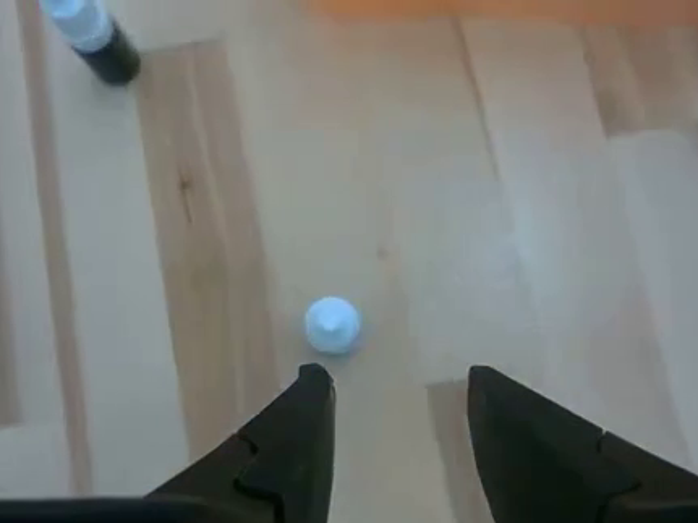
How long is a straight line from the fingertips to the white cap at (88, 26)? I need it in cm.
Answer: Around 16.0 centimeters.
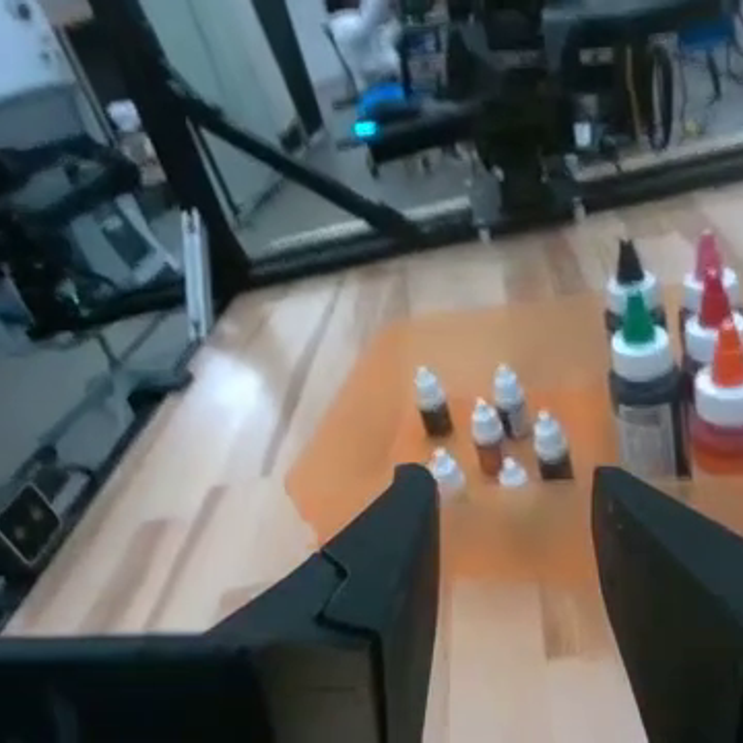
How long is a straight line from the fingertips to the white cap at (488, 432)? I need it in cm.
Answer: Around 28.5 centimeters.
